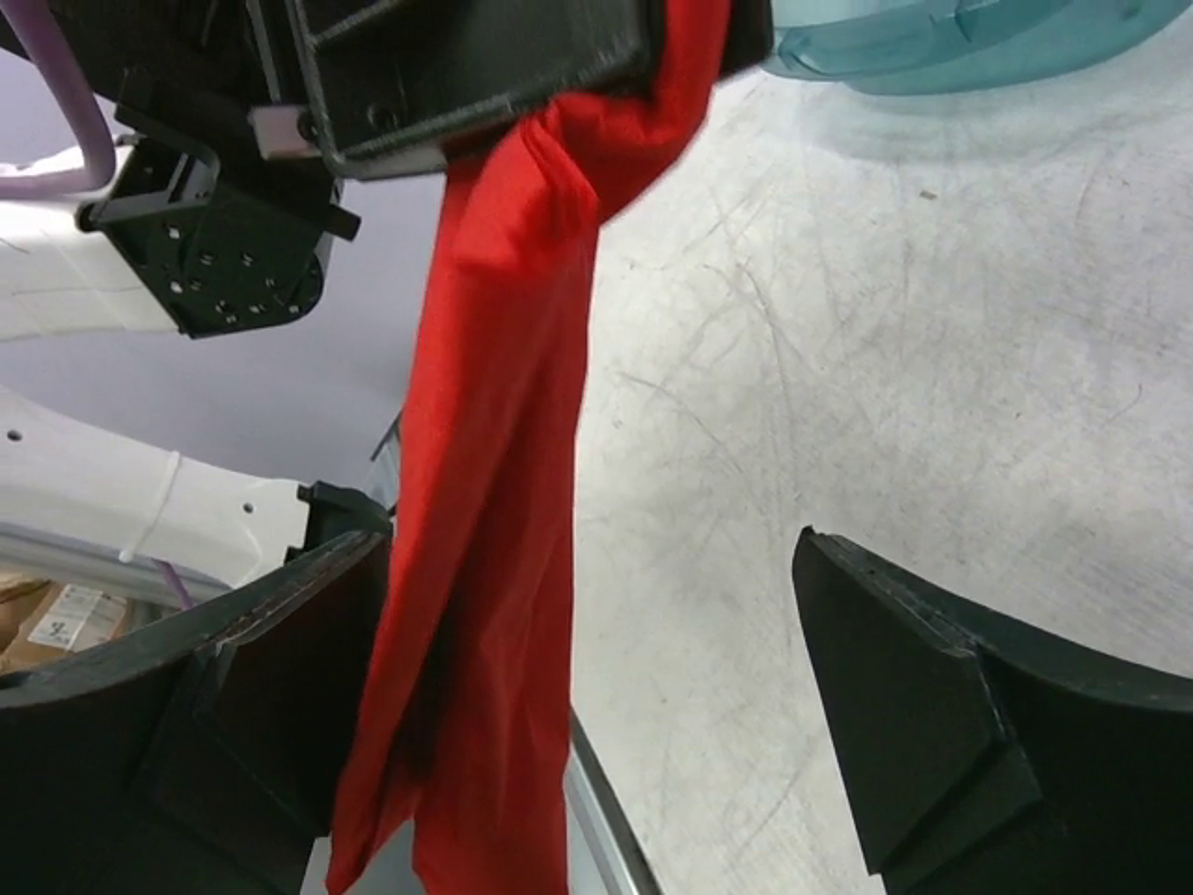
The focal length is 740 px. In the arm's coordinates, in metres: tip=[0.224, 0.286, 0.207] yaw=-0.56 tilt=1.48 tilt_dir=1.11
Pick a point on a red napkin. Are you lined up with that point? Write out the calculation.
Red napkin: at (461, 746)
Going straight down, the gripper lands at: (1004, 704)
Error right in the picture ≈ -0.002 m
Error up in the picture ≈ -0.042 m
Picture right, in the arm's axes = (cos(yaw), sin(yaw)) = (cos(-0.56), sin(-0.56)) = (0.847, -0.531)
Picture up, in the arm's axes = (-sin(yaw), cos(yaw)) = (0.531, 0.847)
Move = error right × picture right + error up × picture up = -0.002 × (0.847, -0.531) + (-0.042) × (0.531, 0.847) = (-0.024, -0.035) m
Target = tip + move = (0.224, 0.286) + (-0.024, -0.035) = (0.200, 0.251) m
Distance to move = √((-0.024)² + (-0.035)²) = 0.042 m
Lined up (within 0.02 m)? 0.042 ≥ 0.02, so no
